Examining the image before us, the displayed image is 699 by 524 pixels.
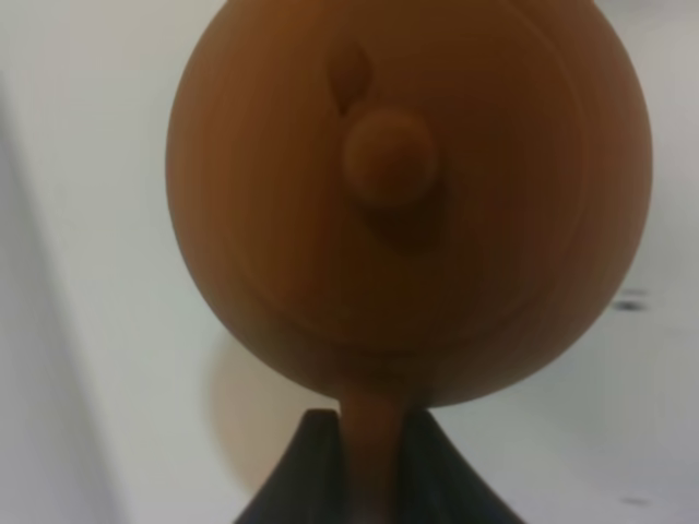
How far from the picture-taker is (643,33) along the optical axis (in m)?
0.202

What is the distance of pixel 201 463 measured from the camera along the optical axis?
1.349 feet

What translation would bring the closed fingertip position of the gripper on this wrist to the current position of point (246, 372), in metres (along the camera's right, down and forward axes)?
(-0.062, 0.027, 0.231)

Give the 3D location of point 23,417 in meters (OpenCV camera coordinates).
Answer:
(-0.213, 0.097, 0.430)

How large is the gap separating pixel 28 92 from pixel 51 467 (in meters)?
0.243

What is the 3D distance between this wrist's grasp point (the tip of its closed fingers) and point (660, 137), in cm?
14.4

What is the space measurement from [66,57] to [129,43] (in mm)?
49

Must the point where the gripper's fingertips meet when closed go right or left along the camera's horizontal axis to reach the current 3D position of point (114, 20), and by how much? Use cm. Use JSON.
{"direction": "left", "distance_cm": 11.8}

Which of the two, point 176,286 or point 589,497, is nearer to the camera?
point 589,497

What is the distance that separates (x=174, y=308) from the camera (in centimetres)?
36.9

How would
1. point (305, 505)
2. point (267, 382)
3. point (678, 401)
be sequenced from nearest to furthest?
point (305, 505)
point (678, 401)
point (267, 382)

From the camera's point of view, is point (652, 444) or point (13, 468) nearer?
point (652, 444)

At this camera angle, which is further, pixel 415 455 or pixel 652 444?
pixel 652 444

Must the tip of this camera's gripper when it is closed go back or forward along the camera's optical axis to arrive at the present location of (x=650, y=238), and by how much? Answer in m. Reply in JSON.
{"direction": "forward", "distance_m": 0.098}

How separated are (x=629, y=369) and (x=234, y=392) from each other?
21.1 centimetres

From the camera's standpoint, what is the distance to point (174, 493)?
438 mm

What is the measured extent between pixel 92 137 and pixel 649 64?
10.80 inches

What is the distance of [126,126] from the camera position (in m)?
0.339

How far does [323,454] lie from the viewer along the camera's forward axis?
0.328 feet

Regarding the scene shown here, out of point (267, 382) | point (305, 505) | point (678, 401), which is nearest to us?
point (305, 505)

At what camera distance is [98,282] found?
1.294 feet

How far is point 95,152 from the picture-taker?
1.174 ft

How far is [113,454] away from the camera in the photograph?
17.88 inches

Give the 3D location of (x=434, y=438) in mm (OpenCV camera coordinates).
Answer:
(12, 27, 105)

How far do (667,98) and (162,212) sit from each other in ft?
0.801

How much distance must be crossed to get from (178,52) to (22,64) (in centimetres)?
11.7

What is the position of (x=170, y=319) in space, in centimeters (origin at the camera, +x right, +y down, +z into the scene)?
(-10.4, 3.0, 37.4)
